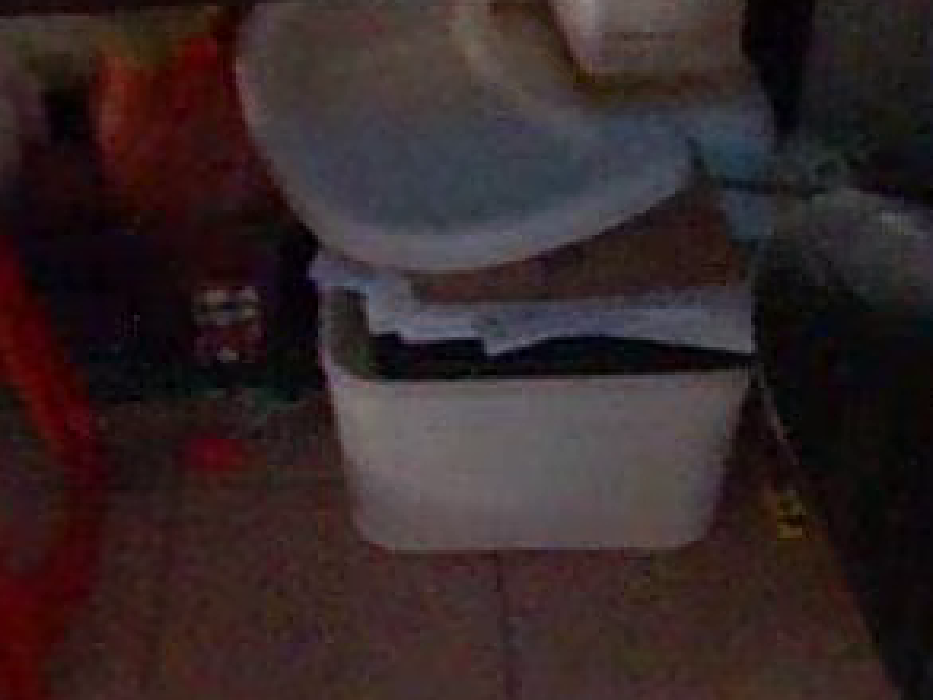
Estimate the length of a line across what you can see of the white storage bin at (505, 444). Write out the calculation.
Real span ≈ 29.4 cm
Endpoints: (334, 416), (720, 480)
Span in pixels = √((720 − 334)² + (480 − 416)²) = 391 px
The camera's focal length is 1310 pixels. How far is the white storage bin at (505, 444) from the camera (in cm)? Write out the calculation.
Distance from the camera = focal length × real span / span in pixels = 1310 × 29.4 / 391 = 98.5 cm
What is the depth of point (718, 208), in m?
0.971
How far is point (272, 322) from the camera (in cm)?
118.8
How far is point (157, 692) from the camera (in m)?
0.965
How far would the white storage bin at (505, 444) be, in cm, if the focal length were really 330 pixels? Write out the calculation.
Distance from the camera = focal length × real span / span in pixels = 330 × 29.4 / 391 = 24.8 cm
